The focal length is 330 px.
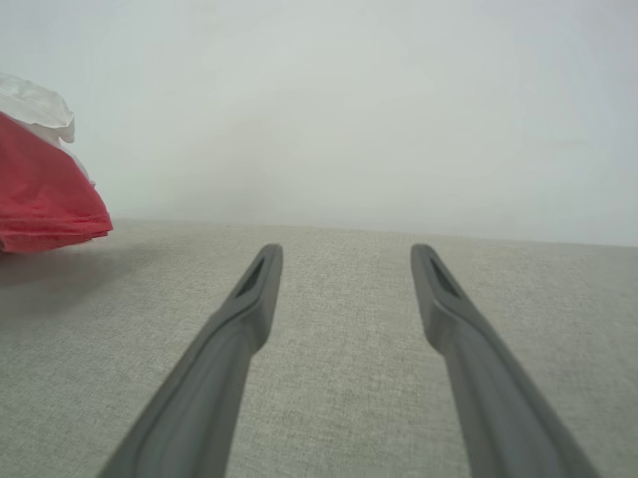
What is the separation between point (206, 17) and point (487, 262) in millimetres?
553

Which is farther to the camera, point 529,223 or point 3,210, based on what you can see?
point 529,223

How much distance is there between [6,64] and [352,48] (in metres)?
0.735

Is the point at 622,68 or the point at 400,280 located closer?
the point at 400,280

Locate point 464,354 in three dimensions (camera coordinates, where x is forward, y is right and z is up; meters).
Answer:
(0.069, 0.032, -0.025)

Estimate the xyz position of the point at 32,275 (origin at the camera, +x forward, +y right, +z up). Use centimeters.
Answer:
(36.5, -31.3, -4.0)

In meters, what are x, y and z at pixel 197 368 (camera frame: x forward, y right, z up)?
(0.069, -0.025, -0.027)

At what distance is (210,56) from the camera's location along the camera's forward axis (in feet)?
1.786

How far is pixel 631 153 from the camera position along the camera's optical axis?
42.3cm

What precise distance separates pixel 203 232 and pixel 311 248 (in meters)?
0.162

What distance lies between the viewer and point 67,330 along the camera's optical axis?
277 millimetres

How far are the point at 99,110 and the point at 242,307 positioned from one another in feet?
2.518

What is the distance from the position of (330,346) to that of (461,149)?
40.4 cm

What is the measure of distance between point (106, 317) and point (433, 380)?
268 millimetres

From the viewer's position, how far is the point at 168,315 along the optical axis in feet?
0.921

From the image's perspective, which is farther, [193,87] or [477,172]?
[193,87]

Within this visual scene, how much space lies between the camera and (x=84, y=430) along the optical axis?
7.72 inches

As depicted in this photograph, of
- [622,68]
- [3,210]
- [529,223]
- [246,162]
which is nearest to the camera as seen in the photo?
[3,210]

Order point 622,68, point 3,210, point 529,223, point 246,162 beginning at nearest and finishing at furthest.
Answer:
point 3,210, point 622,68, point 529,223, point 246,162

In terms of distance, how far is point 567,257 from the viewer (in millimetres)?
311

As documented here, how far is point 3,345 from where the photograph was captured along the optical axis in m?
0.267

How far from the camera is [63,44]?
616 millimetres

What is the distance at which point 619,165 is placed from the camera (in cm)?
43.5
